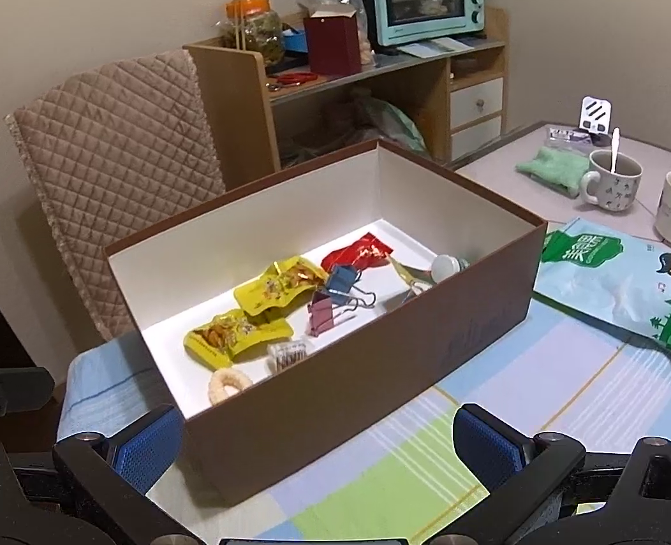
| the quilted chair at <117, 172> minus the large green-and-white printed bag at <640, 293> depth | 51.7cm |
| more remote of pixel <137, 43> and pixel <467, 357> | Pixel <137, 43> |
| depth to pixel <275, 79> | 103.3cm |
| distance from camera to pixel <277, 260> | 55.9cm |
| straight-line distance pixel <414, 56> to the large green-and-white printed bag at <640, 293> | 94.5cm |
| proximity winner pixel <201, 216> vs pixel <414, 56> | Pixel <201, 216> |
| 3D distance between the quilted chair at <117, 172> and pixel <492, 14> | 119.7cm |
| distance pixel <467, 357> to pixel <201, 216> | 29.5cm |
